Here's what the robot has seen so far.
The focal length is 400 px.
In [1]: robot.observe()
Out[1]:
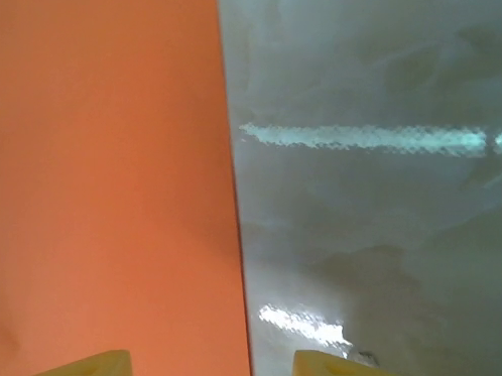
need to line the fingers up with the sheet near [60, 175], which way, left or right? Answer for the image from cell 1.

left

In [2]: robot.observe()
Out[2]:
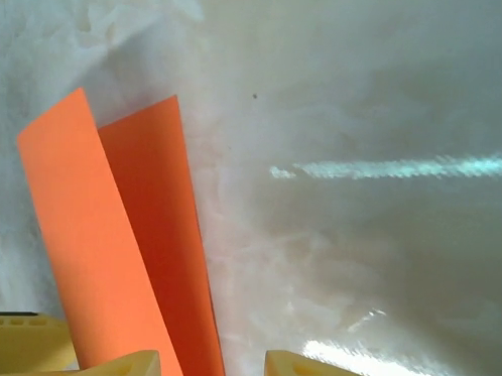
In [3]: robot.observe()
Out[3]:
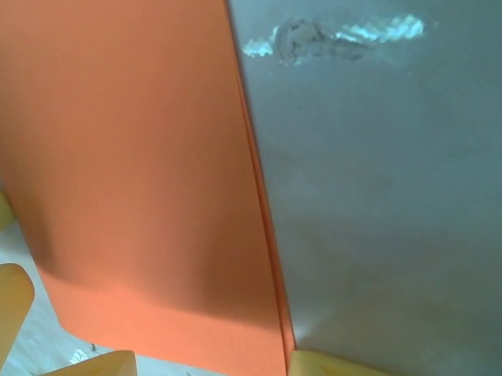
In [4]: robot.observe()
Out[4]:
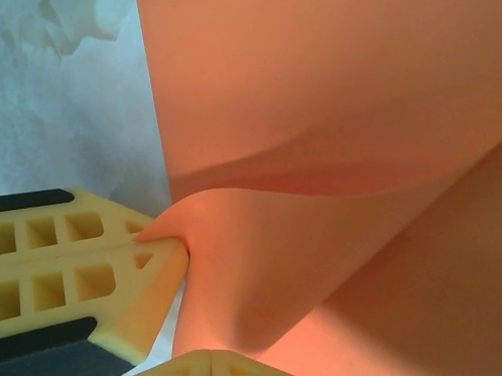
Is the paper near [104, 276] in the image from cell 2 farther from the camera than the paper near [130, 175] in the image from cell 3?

yes

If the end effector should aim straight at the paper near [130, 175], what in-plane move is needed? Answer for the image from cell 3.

left: 20 mm, up: 40 mm

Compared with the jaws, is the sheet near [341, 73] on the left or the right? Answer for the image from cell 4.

right

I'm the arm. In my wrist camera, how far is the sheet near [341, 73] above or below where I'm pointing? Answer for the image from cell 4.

up: 64 mm

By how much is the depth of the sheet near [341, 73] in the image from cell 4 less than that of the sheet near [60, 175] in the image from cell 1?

68 mm

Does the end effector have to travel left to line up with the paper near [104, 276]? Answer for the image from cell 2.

yes

